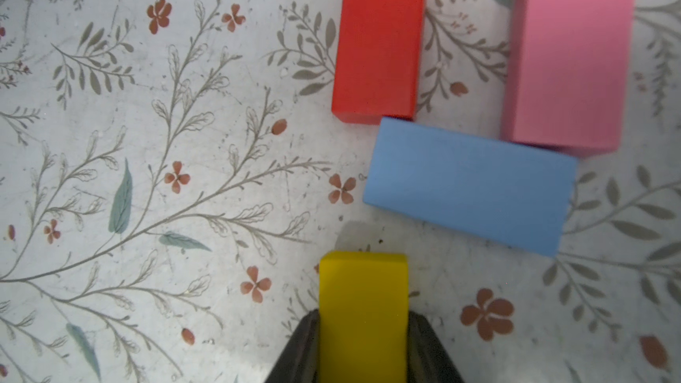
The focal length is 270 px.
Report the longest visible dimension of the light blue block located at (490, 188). The span of the light blue block located at (490, 188) along its longest direction is 60 mm.
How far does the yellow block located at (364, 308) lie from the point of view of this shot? In camera coordinates, the yellow block located at (364, 308) has a depth of 84 mm.
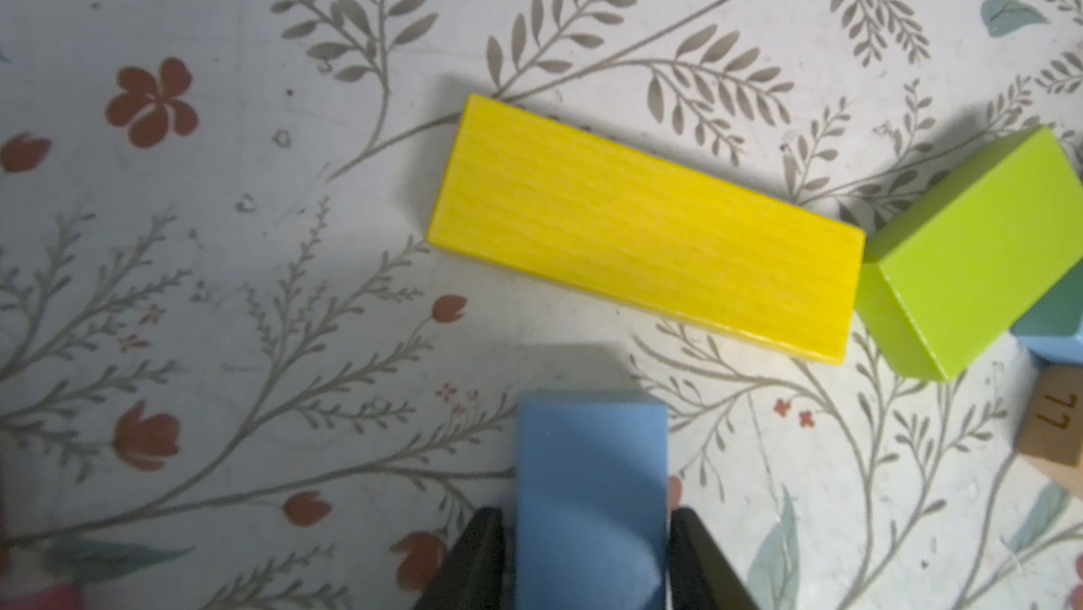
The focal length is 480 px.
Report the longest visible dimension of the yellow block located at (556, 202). The span of the yellow block located at (556, 202) along its longest direction is 88 mm.
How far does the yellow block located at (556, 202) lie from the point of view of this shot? In camera coordinates, the yellow block located at (556, 202) has a depth of 94 mm.
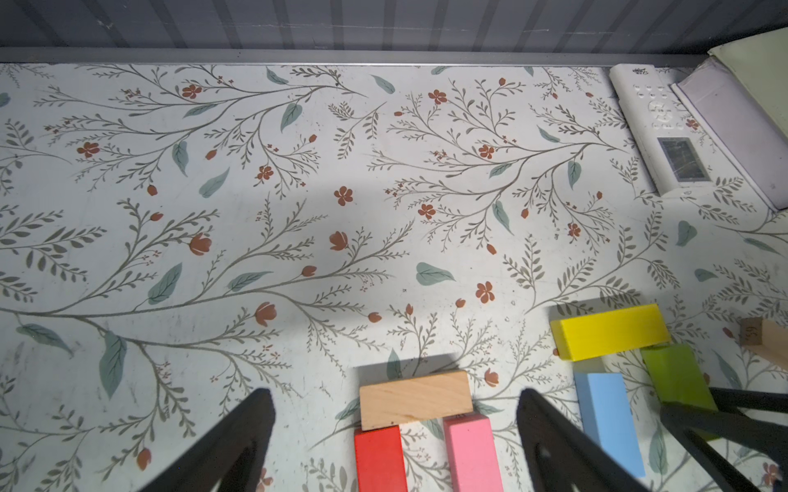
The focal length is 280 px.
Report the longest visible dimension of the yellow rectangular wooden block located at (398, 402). The span of the yellow rectangular wooden block located at (398, 402) along its longest direction is 75 mm.
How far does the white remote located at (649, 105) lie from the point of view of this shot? In camera coordinates, the white remote located at (649, 105) has a depth of 296 mm.
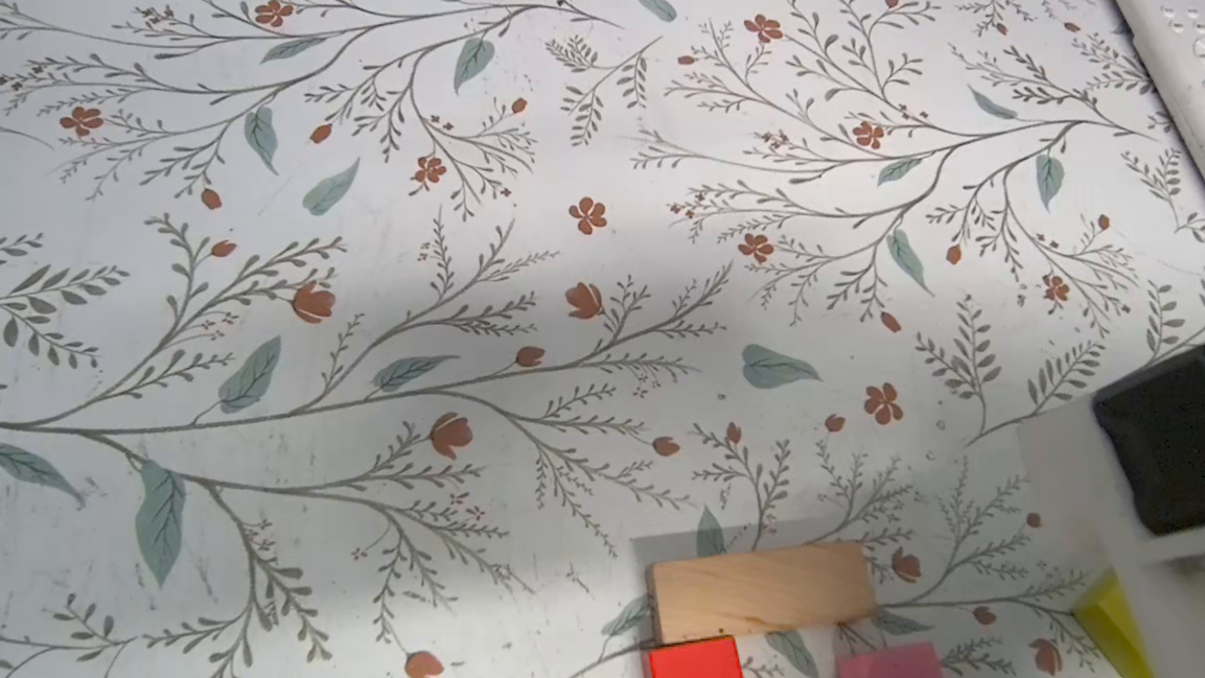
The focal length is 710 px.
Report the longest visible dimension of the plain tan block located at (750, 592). The span of the plain tan block located at (750, 592) along its longest direction is 75 mm.
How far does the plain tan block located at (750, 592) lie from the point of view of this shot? In camera coordinates, the plain tan block located at (750, 592) has a depth of 235 mm.
